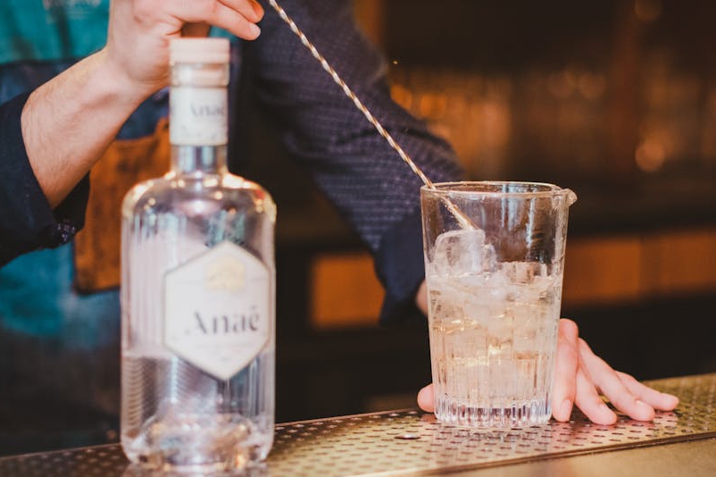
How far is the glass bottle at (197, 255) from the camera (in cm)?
89.3
